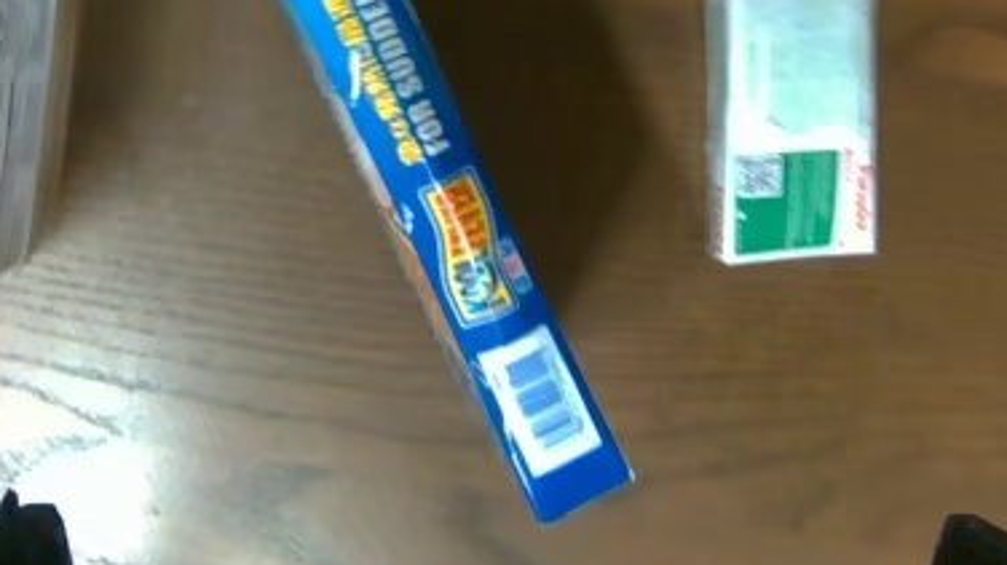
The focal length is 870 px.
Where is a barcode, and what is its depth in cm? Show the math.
Position in the image: (542, 408)
Edges: (504, 418), (575, 385)
Apparent size = √((575 - 504)² + (418 - 385)²) = 78 px
True size ≈ 1.8 cm
Depth = focal length · true size / apparent size = 870 · 1.8 / 78 = 20.1 cm
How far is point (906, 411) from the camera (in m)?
0.33
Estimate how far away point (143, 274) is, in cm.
29.2
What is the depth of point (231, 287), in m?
0.30
